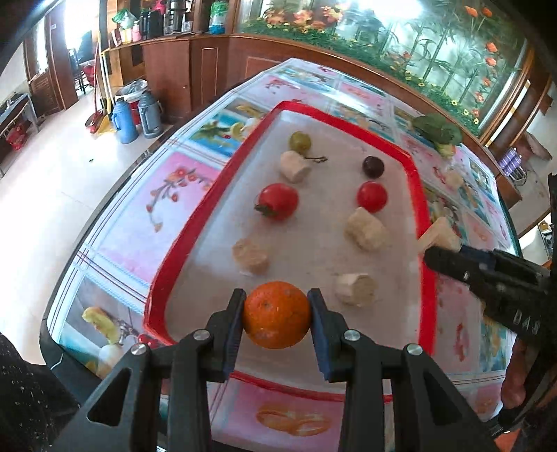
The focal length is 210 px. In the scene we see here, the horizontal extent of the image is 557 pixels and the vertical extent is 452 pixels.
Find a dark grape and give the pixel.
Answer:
(373,166)

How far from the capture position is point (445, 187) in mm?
285

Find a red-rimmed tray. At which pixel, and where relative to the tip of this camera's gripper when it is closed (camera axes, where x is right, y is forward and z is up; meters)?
[423,209], offset (0.165, 0.065, 0.068)

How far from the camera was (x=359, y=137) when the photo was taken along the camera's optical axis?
253 millimetres

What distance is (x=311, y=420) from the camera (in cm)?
10.8

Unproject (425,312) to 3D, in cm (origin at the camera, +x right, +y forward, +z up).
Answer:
(12.8, 14.1, -6.2)

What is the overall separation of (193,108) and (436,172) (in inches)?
58.28

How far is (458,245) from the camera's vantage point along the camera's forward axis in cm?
11.2

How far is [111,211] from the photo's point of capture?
145 mm

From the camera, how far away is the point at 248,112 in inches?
9.94

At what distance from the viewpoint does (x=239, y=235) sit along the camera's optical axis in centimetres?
16.7

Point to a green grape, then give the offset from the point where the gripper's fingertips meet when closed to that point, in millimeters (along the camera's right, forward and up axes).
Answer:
(300,141), offset (27, 82, 140)

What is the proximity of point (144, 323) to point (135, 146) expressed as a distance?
1.580 metres

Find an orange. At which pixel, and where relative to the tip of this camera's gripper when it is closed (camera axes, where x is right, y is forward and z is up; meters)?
(277, 315), offset (0.001, -0.036, 0.000)

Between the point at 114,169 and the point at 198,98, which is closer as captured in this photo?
the point at 114,169

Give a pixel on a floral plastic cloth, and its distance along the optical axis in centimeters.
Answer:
(167, 195), 16.9 centimeters

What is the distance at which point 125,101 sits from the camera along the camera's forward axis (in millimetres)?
967

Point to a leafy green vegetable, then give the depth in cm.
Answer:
[437,130], 33.4 cm

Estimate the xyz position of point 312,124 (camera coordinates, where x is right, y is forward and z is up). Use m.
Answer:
(0.050, 0.259, 0.156)

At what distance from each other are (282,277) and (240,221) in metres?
0.057

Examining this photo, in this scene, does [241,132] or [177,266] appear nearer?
[177,266]

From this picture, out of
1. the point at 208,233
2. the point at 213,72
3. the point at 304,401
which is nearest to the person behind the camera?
the point at 304,401

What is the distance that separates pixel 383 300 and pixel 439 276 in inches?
3.90
